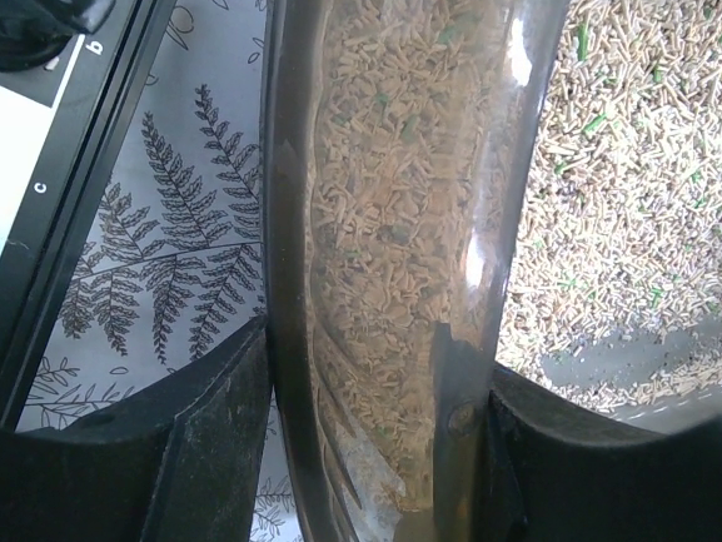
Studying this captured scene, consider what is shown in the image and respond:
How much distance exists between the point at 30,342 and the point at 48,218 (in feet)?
0.099

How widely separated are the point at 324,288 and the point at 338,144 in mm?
30

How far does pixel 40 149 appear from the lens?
0.362ft

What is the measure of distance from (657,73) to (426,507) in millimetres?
202

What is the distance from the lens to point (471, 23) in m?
0.085

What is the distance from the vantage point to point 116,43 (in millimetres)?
116

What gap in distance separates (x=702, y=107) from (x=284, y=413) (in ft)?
0.753

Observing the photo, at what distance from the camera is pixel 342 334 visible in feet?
0.342

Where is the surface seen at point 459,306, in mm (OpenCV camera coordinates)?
(19, 7, 96)

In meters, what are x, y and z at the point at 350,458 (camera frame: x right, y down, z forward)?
(-0.002, 0.042, 0.109)

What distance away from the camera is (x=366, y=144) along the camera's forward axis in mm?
94

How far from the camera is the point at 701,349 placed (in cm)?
29.5

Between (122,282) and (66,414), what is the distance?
4.2 centimetres

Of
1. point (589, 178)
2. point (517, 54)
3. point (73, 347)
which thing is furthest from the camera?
point (589, 178)

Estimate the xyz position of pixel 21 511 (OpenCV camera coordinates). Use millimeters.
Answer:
(-27, 19, 39)

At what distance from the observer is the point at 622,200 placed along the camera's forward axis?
22.6cm

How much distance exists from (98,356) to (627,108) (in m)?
0.223

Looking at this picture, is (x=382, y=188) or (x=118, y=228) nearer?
(x=382, y=188)

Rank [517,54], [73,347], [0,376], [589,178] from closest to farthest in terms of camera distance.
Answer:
[517,54]
[0,376]
[73,347]
[589,178]

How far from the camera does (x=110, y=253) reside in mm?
143

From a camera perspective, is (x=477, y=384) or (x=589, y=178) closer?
(x=477, y=384)

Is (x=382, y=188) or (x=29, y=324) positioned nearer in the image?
(x=382, y=188)

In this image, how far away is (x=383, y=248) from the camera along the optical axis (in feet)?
0.316
